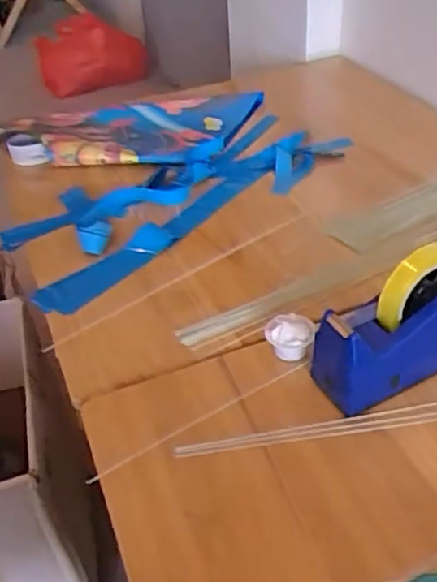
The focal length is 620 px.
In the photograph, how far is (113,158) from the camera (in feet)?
3.59

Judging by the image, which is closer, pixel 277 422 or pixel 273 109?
pixel 277 422

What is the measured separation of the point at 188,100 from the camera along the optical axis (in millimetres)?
1296

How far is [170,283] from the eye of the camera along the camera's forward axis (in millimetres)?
811

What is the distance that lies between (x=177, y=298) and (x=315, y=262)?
0.19m

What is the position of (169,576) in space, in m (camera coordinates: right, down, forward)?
(-0.039, 0.233, 0.502)

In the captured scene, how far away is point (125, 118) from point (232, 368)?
74.1 cm

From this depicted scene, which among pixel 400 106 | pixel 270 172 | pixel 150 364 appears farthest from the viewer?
pixel 400 106

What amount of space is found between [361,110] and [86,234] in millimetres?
641

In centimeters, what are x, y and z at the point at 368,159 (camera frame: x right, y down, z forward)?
(25.9, -22.6, 105.6)

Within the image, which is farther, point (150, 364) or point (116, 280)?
point (116, 280)

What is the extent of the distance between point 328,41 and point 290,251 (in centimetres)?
77.7

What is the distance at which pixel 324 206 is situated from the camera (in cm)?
93.0

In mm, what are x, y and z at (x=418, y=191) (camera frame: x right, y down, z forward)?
(310, -153, 941)

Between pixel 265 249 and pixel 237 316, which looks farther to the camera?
pixel 265 249

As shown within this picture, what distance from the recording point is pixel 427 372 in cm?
62.3

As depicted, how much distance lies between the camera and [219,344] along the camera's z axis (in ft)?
2.32

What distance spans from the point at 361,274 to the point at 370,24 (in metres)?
0.73

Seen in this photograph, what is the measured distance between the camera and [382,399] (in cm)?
60.1

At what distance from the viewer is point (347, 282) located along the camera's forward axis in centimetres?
78.0

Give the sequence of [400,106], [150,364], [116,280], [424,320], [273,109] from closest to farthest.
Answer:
[424,320] < [150,364] < [116,280] < [400,106] < [273,109]

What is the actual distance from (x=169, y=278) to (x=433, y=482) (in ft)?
1.42

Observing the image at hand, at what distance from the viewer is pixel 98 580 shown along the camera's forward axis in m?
1.01
